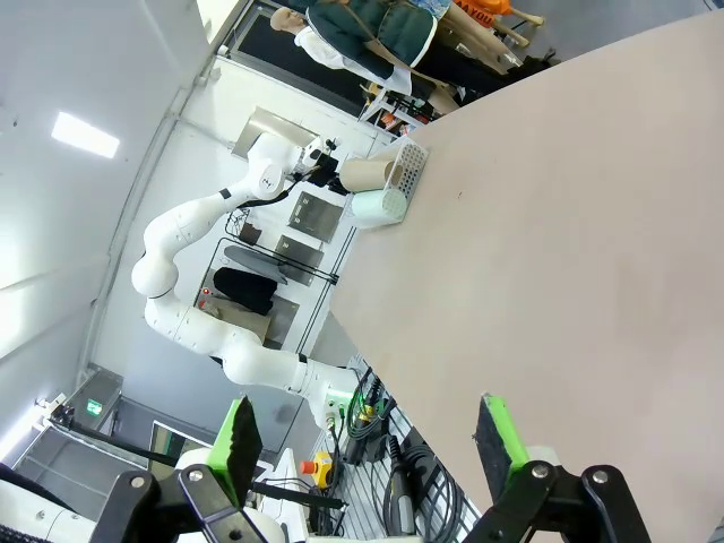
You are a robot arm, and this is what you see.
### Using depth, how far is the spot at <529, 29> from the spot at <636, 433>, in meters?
3.26 meters

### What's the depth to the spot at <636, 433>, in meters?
0.25 meters

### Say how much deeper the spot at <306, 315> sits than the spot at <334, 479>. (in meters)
3.46 meters

